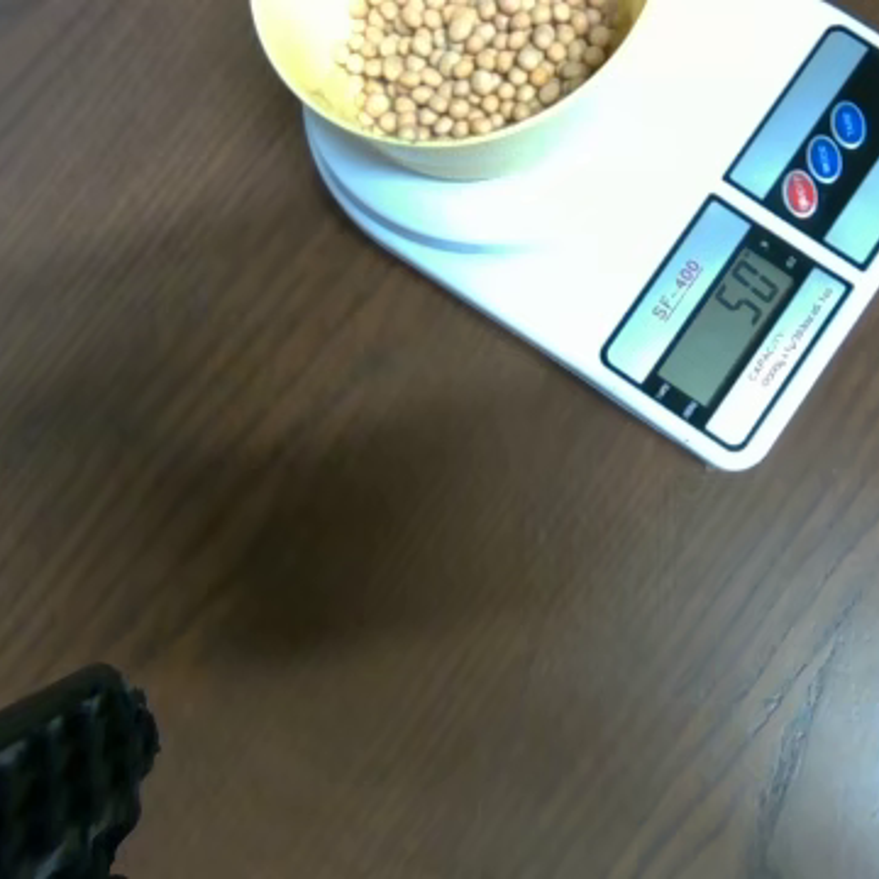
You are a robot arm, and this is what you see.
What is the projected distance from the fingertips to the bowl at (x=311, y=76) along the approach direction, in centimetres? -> 18.5cm more.
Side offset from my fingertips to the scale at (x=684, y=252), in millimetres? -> 52mm to the right to line up with the scale at (x=684, y=252).
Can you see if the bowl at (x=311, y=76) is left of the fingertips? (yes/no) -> Yes
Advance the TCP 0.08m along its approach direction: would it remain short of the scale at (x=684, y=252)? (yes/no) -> Yes
